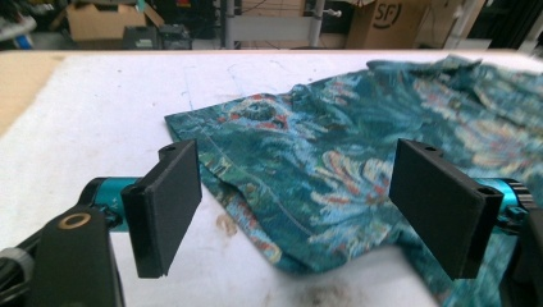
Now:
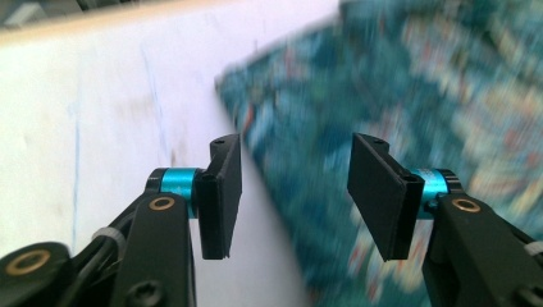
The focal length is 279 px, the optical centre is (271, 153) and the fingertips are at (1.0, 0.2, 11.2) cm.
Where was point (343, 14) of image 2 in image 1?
[372, 68]
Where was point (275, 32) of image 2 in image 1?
[324, 75]
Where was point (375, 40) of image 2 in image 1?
[396, 85]
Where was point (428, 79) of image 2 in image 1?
[434, 112]
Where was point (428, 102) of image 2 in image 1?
[437, 122]
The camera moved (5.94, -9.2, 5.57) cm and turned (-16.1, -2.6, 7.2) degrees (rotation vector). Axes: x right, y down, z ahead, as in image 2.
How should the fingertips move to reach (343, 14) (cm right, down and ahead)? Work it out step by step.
In image 1: (372, 68)
Lens distortion: small
With the camera's turn undone = (372, 68) rotated by (16.1, 2.6, -7.2) degrees = (384, -47)
Disparity in y = -47 - 14 = -61 px
Pixels from centre = -47 - 153 = -200 px
Depth = (focal length * move down - pixels from centre * move ahead) / disparity = (279 * (-9.2) - (-200) * 5.57) / (-61) = (-2566.8 - (-1114)) / (-61) = -1452.8 / (-61) = 23.8 cm
Right of the camera = (x - centre x) * depth / focal length = (343 - 271) * 23.8 / 279 = 6.1 cm
Down from the camera = (y - centre y) * depth / focal length = (14 - 153) * 23.8 / 279 = -11.9 cm
Offset = (right, down, depth) - fingertips = (6.1, -11.9, 23.8) - (1.0, 0.2, 11.2) = (5.1, -12.1, 12.6) cm
Between the fingers? no
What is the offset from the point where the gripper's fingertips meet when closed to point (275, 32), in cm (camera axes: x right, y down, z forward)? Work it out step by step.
In image 1: (324, 75)
Lens distortion: small
With the camera's turn undone = (324, 75) rotated by (16.1, 2.6, -7.2) degrees = (328, -29)
Disparity in y = -29 - 32 = -61 px
Pixels from centre = -29 - 153 = -182 px
Depth = (focal length * move down - pixels from centre * move ahead) / disparity = (279 * (-9.2) - (-182) * 5.57) / (-61) = (-2566.8 - (-1013.74)) / (-61) = -1553.06 / (-61) = 25.5 cm
Right of the camera = (x - centre x) * depth / focal length = (275 - 271) * 25.5 / 279 = 0.4 cm
Down from the camera = (y - centre y) * depth / focal length = (32 - 153) * 25.5 / 279 = -11.1 cm
Offset = (right, down, depth) - fingertips = (0.4, -11.1, 25.5) - (1.0, 0.2, 11.2) = (-0.6, -11.3, 14.3) cm
Between the fingers? no
